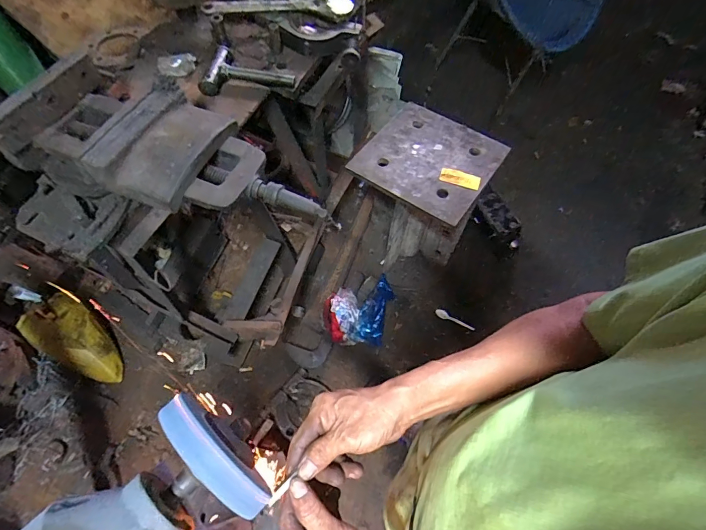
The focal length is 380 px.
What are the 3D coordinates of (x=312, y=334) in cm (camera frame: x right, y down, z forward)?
(-14.0, 24.2, 134.4)

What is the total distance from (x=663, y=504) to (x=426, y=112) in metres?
1.195

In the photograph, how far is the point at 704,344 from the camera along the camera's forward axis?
8.94 inches

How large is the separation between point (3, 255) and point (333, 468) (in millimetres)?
1592

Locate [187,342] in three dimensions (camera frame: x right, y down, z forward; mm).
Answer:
(-561, 264, 1305)

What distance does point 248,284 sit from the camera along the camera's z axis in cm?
129.4

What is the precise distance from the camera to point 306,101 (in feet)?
3.582

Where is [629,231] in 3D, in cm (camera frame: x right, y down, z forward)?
(130.4, -15.8, 181.4)

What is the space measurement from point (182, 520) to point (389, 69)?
1.896 metres

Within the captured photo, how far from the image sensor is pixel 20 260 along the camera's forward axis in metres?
1.382

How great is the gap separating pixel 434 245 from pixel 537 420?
1176 millimetres

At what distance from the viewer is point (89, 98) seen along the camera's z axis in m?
0.847

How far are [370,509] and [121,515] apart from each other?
3.354 feet

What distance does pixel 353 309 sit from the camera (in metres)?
1.387

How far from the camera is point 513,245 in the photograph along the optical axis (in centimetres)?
143.7

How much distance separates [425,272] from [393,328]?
0.270 m

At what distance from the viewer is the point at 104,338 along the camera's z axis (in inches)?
50.01

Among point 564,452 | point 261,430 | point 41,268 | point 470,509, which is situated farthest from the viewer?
point 41,268

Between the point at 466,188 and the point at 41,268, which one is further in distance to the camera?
the point at 41,268

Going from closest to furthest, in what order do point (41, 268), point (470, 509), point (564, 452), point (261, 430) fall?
point (564, 452) < point (470, 509) < point (261, 430) < point (41, 268)

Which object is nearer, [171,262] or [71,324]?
[71,324]

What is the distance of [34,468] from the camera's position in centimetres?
112.8

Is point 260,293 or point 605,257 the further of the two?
point 605,257
